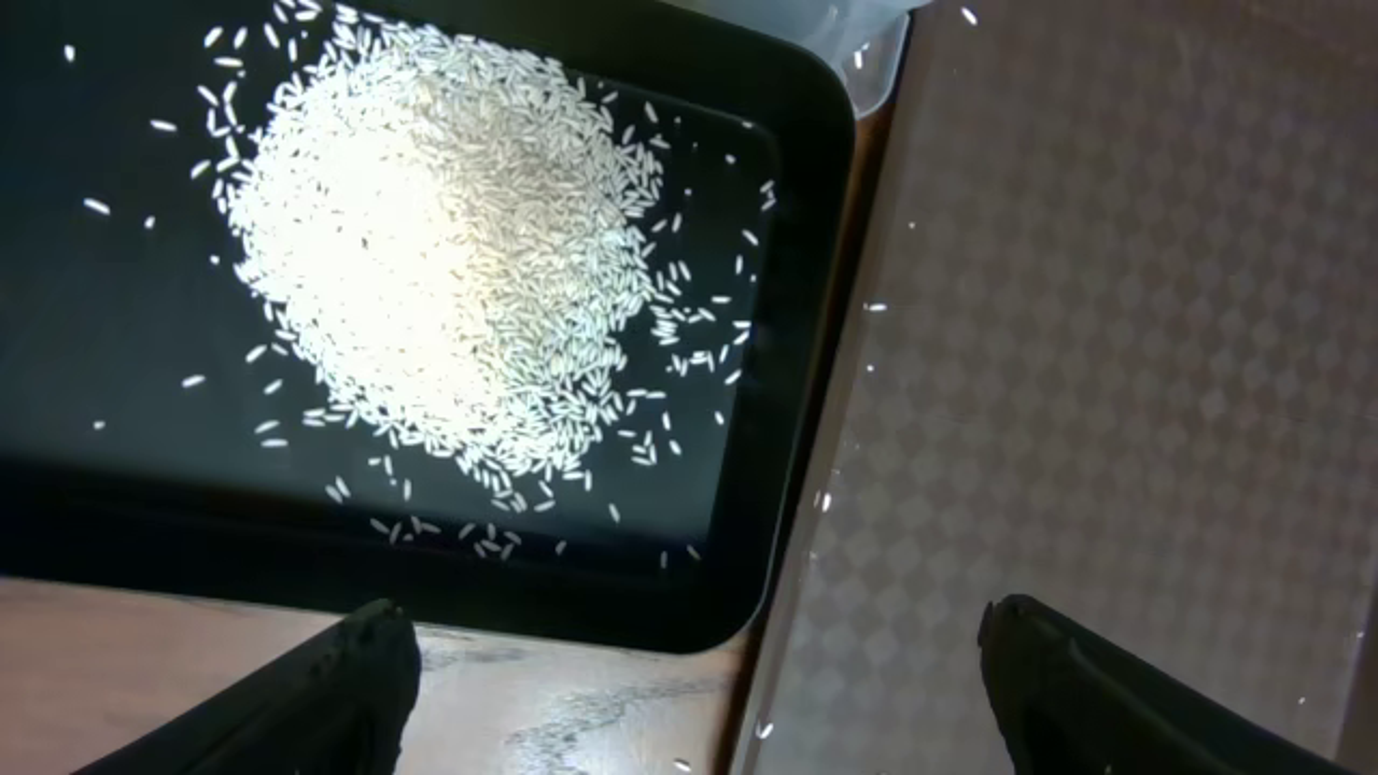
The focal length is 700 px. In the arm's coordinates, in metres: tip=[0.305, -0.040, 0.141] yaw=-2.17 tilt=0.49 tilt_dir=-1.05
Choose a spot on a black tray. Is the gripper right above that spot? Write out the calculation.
Black tray: pixel (156, 504)
Going straight down, the gripper lands at: (591, 478)
Error right in the picture ~ -0.134 m
Error up in the picture ~ -0.006 m
Picture right, in the arm's axes = (cos(yaw), sin(yaw)) = (cos(-2.17), sin(-2.17)) = (-0.564, -0.826)
Picture up, in the arm's axes = (-sin(yaw), cos(yaw)) = (0.826, -0.564)
Move = error right * picture right + error up * picture up = -0.134 * (-0.564, -0.826) + (-0.006) * (0.826, -0.564) = (0.071, 0.114) m
Target = tip + move = (0.305, -0.040) + (0.071, 0.114) = (0.376, 0.074) m
Distance to move = sqrt(0.071**2 + 0.114**2) = 0.134 m
Lined up (within 0.02 m)? 0.134 >= 0.02, so no
